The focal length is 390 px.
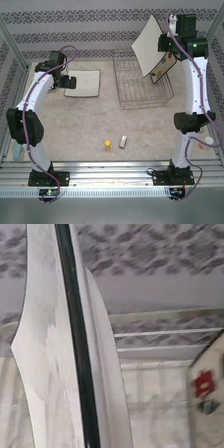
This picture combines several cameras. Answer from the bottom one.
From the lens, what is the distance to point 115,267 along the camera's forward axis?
43.3cm

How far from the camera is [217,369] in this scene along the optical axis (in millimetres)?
457

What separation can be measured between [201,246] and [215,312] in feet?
0.340

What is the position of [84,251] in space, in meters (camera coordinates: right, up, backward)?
(-0.028, 0.088, -0.419)

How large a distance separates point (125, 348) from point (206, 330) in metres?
0.118

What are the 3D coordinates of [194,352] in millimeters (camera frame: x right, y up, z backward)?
(114, -23, -539)

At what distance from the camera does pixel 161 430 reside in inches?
19.91

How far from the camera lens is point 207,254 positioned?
1.321 feet

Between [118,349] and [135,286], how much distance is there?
13.0cm

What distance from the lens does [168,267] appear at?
424mm

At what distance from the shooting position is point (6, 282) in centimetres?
46.9

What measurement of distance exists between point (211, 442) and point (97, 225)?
0.263 m

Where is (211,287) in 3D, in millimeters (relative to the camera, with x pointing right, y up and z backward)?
(111, 54, -441)

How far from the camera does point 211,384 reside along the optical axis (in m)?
0.462

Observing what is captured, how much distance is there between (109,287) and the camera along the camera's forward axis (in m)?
0.461

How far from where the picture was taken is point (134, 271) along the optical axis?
17.07 inches

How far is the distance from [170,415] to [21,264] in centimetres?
26.9
